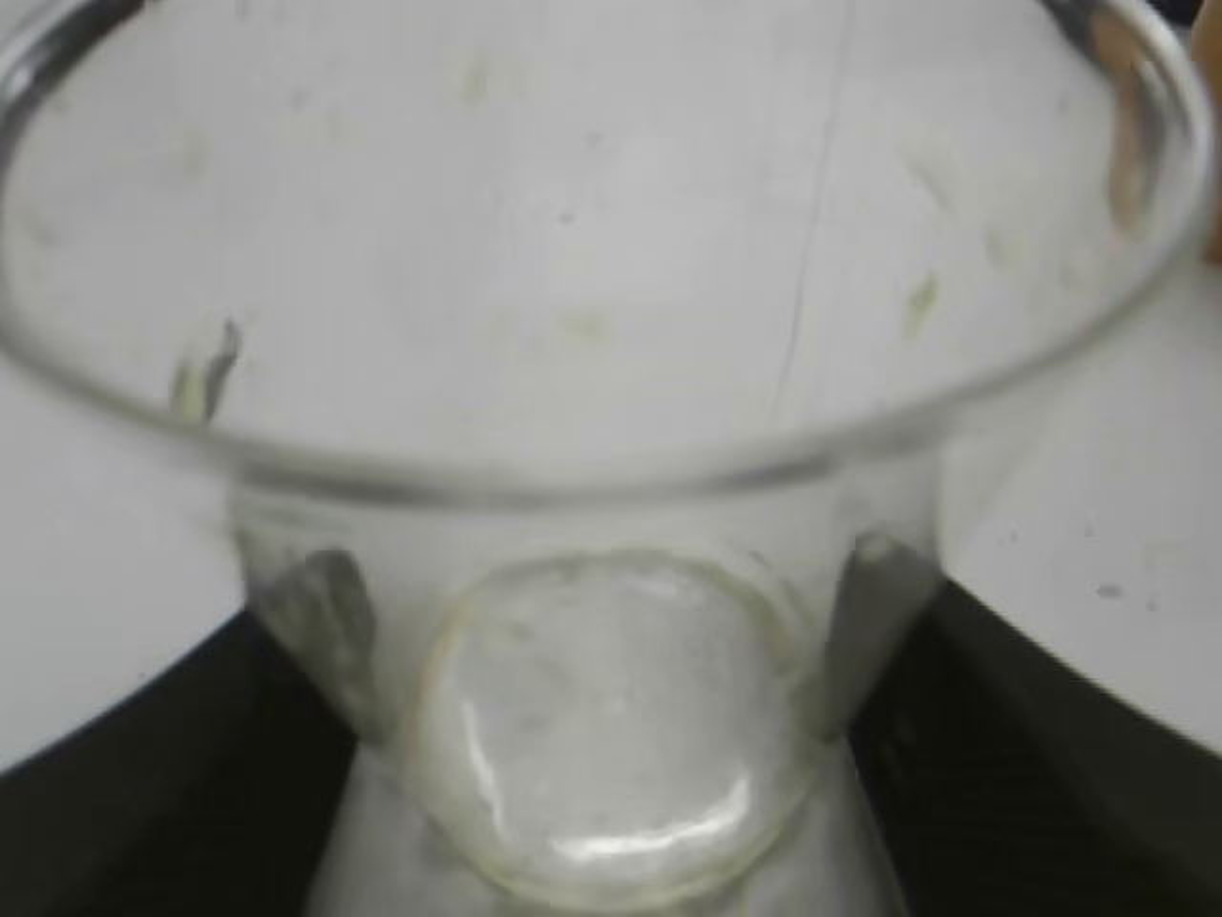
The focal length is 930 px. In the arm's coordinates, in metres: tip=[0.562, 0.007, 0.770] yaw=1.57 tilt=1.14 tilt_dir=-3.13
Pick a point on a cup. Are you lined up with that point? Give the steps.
Cup: pixel (594, 383)
Going straight down, the gripper lands at: (607, 675)
Gap right in the image ≈ -0.001 m
Gap up in the image ≈ 0.068 m
Image right, in the arm's axes = (cos(yaw), sin(yaw)) = (cos(1.57), sin(1.57)) = (0.001, 1.000)
Image up, in the arm's axes = (-sin(yaw), cos(yaw)) = (-1.000, 0.001)
Move = gap right × image right + gap up × image up = -0.001 × (0.001, 1.000) + 0.068 × (-1.000, 0.001) = (-0.068, -0.001) m
Goal = tip + move = (0.562, 0.007) + (-0.068, -0.001) = (0.494, 0.006) m
Distance to move = √((-0.068)² + (-0.001)²) = 0.068 m
Lined up (within 0.02 m)? 0.068 ≥ 0.02, so no
